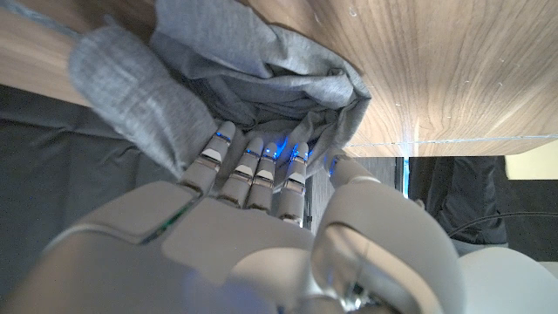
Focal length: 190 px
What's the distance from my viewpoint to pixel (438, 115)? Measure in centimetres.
~30.1cm
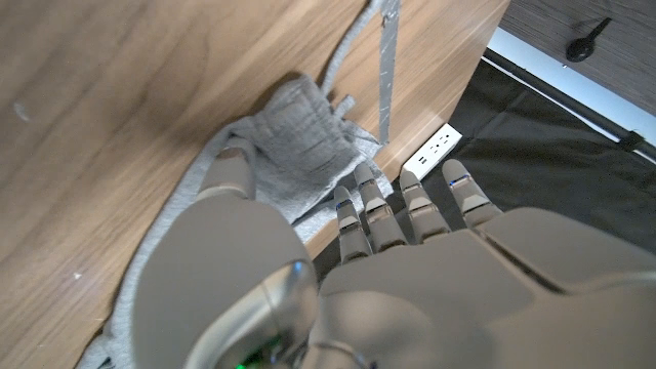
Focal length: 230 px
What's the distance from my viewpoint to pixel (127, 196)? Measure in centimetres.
~11.9cm
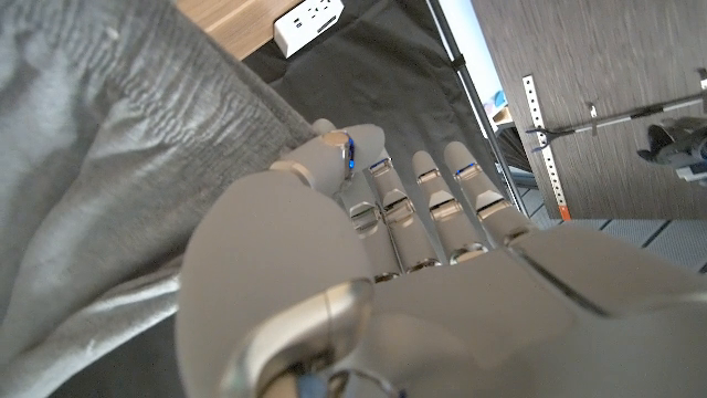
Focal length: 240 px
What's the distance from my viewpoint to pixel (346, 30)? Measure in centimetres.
~55.9cm
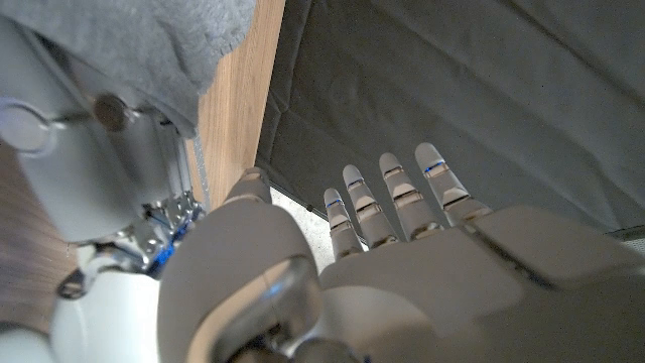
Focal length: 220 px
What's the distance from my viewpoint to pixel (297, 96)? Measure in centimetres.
~55.4cm
